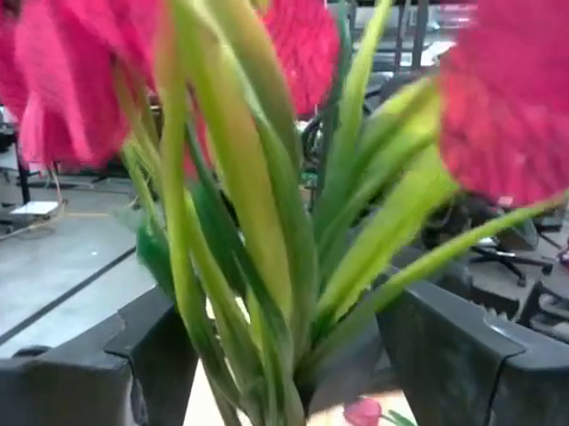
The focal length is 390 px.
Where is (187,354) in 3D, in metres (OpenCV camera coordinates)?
(-0.022, 0.032, 0.084)

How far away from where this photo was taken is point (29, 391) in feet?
0.113

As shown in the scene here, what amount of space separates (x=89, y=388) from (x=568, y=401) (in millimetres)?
59

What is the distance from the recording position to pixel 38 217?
3598mm

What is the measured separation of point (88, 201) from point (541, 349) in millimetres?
4960

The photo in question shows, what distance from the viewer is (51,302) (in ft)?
7.588

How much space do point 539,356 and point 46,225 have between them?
4.332 m

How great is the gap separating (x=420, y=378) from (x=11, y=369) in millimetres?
77

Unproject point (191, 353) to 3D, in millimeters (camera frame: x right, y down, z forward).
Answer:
(-22, 33, 87)

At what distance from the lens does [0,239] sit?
10.549ft

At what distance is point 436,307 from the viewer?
7.9cm

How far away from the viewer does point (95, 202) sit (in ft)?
14.509

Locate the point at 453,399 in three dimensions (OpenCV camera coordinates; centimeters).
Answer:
(3.1, 3.4, 7.2)

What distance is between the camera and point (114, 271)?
9.141 ft

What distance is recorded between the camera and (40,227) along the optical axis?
11.712ft

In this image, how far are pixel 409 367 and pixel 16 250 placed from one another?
3.752 m

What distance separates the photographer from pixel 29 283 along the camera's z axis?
2527 mm
